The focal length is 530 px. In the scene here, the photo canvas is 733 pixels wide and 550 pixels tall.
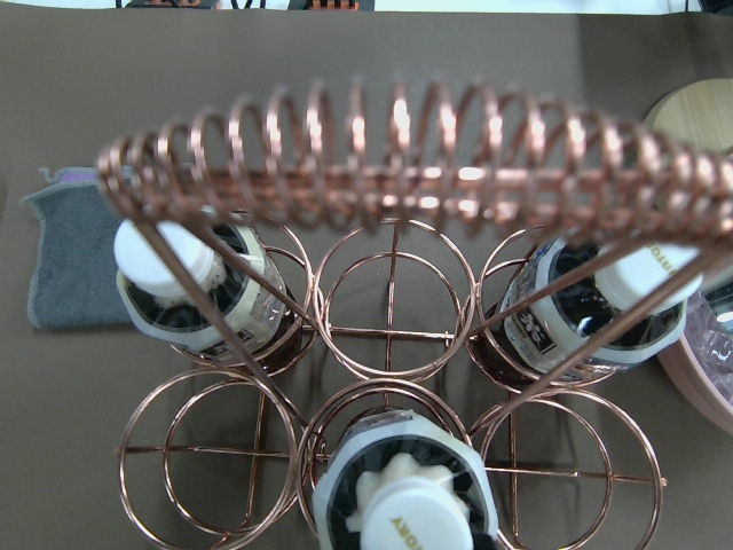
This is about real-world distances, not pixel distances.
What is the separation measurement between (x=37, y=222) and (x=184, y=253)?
1.018ft

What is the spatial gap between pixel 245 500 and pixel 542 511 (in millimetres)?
198

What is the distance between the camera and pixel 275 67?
45.4 centimetres

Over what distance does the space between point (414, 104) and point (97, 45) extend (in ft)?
0.928

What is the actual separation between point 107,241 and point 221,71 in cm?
17.3

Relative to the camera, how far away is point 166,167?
7.5 centimetres

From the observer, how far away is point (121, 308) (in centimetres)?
38.1

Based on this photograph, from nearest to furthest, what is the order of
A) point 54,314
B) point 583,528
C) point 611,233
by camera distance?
point 611,233 < point 583,528 < point 54,314

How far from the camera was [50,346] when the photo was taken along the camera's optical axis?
38.8cm

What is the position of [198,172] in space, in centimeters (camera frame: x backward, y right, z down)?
(-7.6, -2.4, -1.4)

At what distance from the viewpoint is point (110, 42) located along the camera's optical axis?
464 mm

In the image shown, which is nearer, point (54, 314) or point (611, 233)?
point (611, 233)

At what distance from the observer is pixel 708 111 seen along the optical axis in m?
0.423

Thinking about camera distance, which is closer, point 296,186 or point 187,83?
point 296,186

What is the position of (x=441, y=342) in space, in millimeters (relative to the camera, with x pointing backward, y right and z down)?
(-385, 53, 50)

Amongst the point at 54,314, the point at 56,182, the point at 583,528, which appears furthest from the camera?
the point at 56,182

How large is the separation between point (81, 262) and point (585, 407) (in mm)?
380

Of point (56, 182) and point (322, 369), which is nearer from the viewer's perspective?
point (322, 369)

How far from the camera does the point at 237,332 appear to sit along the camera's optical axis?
228 millimetres

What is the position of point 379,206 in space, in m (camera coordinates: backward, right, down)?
(-0.077, 0.002, -0.010)

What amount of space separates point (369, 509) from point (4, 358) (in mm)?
348

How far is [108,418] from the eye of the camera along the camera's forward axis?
373 mm

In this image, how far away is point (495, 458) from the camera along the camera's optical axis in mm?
360
